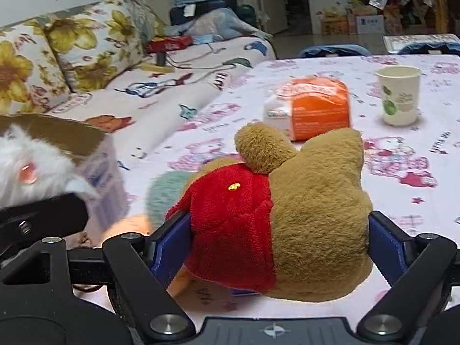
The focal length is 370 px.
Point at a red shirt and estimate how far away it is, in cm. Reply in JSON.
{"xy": [234, 232], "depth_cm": 11.2}
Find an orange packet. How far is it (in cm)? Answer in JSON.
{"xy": [313, 107], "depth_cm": 45.5}
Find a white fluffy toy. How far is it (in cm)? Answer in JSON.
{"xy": [12, 174], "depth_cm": 11.2}
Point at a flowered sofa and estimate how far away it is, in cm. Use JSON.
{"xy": [28, 63], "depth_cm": 93.6}
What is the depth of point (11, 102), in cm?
85.0
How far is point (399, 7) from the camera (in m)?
3.453
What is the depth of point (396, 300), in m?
0.062
